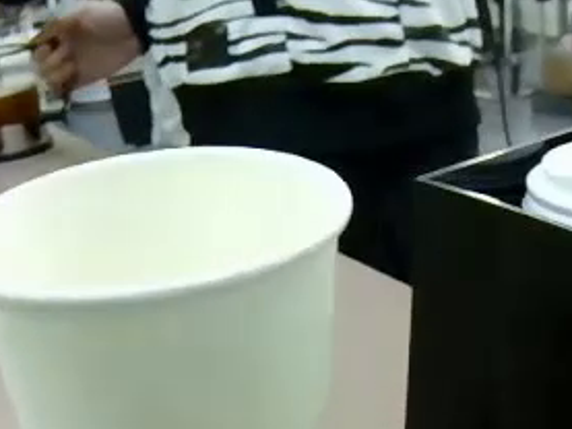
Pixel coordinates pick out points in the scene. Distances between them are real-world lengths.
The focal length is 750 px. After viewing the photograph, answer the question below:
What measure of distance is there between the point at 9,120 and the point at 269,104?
0.348m

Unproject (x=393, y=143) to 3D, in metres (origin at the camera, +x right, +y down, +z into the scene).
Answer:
(0.097, -0.065, 0.672)

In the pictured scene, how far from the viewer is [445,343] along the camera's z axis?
9.69 inches

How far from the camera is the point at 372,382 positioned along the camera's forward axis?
0.374 meters

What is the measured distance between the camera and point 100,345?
12.9cm

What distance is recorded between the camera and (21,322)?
131 mm

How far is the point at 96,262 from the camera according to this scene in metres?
0.195

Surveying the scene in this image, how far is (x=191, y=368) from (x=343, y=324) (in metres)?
0.301

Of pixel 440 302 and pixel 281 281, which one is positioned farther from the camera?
pixel 440 302

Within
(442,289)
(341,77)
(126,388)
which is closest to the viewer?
(126,388)

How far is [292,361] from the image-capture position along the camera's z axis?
14.9 centimetres

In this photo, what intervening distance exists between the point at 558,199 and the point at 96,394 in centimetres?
16.4

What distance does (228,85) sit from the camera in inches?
25.61

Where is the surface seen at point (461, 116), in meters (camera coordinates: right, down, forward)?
(0.170, -0.097, 0.712)

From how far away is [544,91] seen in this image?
4.689 meters

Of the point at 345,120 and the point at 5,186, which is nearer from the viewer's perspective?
the point at 345,120
